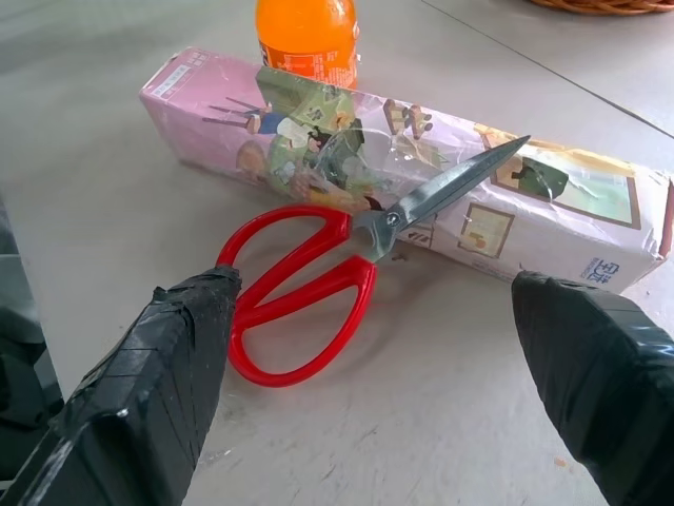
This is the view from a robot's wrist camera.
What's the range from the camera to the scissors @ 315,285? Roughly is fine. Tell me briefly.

About 204 mm from the camera.

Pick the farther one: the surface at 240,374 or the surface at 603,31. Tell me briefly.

The surface at 603,31, I'd say.

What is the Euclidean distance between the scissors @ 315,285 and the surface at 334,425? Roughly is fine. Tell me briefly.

Approximately 65 mm.

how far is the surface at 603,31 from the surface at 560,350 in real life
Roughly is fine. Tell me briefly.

~371 mm

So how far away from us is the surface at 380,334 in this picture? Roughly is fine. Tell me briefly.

It's roughly 199 mm from the lens.

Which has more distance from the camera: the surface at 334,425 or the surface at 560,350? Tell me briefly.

The surface at 334,425 is the more distant one.

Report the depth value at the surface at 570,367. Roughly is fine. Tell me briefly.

76 mm or so.

